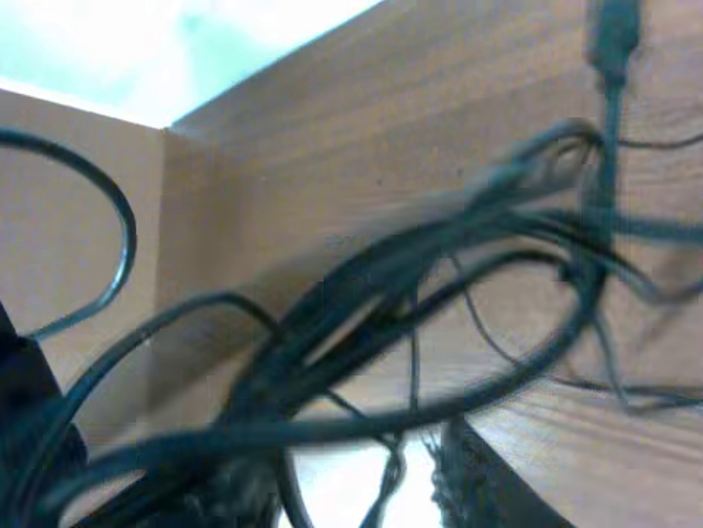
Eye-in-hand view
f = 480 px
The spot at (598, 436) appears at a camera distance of 325 mm.
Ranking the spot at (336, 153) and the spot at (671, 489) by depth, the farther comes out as the spot at (336, 153).
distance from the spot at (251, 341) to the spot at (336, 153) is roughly 288 mm
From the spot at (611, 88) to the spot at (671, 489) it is 273 mm.
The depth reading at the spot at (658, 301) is 304 mm.
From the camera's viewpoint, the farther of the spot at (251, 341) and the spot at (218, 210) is the spot at (218, 210).
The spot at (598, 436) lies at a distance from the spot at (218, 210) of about 626 mm.
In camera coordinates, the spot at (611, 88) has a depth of 336 mm.
